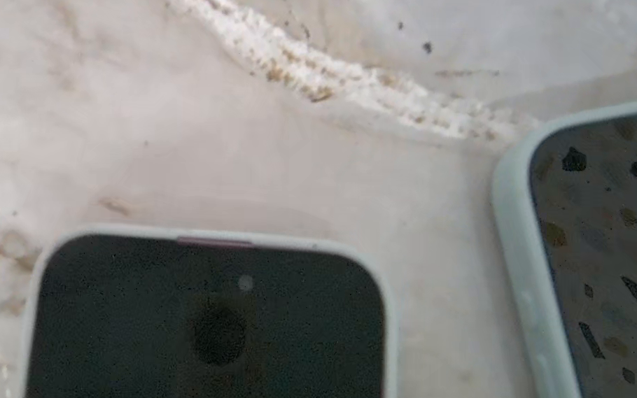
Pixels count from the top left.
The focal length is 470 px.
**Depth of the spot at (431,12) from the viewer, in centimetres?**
13.1 centimetres.

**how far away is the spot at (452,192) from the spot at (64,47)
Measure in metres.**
0.099 metres.

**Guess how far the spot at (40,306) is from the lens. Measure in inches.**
3.1 inches.

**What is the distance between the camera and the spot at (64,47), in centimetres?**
11.1 centimetres.

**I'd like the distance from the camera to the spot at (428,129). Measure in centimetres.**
12.3 centimetres.

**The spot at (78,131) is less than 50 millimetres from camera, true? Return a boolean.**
False

